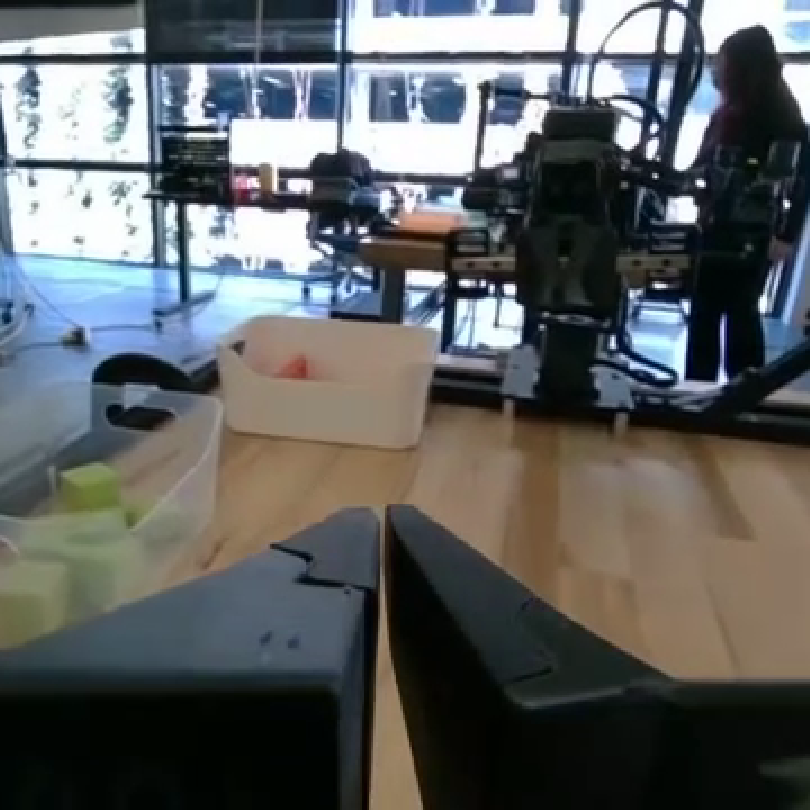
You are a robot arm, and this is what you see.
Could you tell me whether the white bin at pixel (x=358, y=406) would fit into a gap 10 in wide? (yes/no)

yes

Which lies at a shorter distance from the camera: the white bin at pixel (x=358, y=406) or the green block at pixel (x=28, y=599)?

green block

